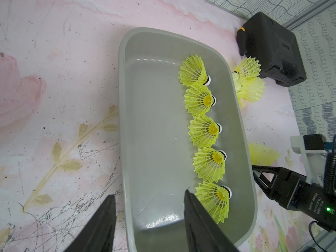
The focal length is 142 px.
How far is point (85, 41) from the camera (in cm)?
25.4
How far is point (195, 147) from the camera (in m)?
0.306
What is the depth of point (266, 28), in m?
0.435
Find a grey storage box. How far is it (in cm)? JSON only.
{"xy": [121, 109], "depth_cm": 19.1}
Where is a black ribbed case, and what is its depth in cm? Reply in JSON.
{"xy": [272, 48], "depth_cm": 42.8}
